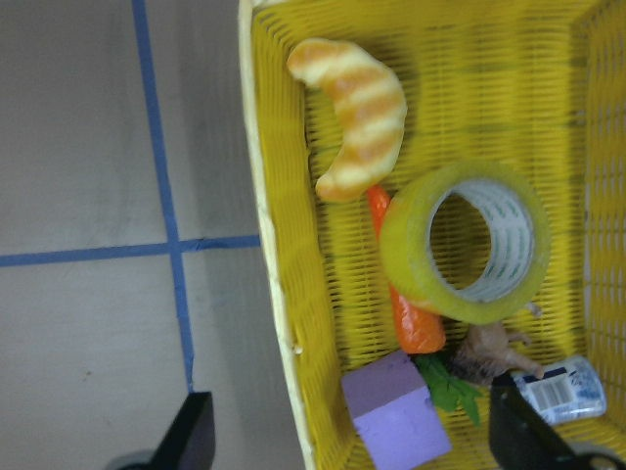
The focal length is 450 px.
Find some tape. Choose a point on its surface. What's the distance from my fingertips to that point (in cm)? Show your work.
Where the fingertips would meet: pixel (348, 400), depth ≈ 16.0 cm
Tape: pixel (501, 195), depth ≈ 31.5 cm
Forward = object depth - fingertip depth = 31.5 - 16.0 = 15.5 cm
Right of the fingertips ≈ 11.7 cm
Down from the fingertips ≈ -8.6 cm
Total distance = sqrt(forward^2 + right^2 + down^2) = sqrt(15.5^2 + 11.7^2 + (-8.6)^2) = 21.2 cm
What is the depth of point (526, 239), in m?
0.315
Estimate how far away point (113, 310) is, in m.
0.387
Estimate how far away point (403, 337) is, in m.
0.346
